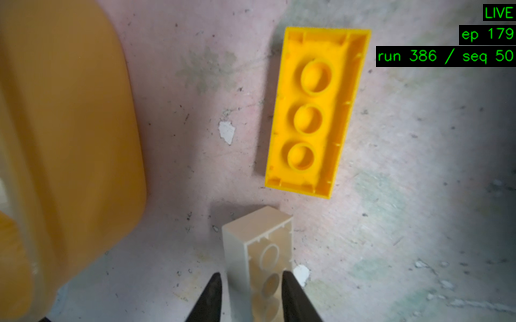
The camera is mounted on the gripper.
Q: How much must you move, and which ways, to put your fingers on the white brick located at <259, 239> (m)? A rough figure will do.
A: 0.00m to the right, 0.03m up, 0.00m back
